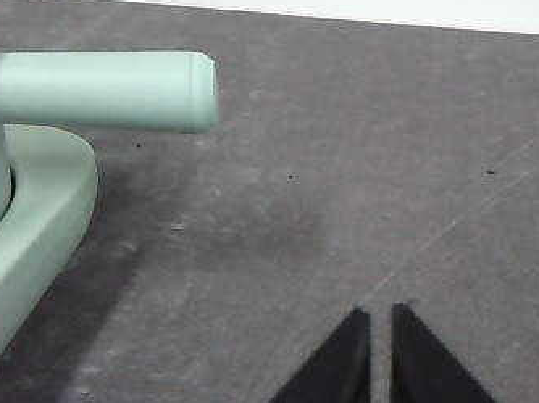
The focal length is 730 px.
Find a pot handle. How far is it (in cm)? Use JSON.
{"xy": [107, 87], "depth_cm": 26.5}
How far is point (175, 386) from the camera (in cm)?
29.3
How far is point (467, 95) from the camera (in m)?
0.576
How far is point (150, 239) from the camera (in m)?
0.379
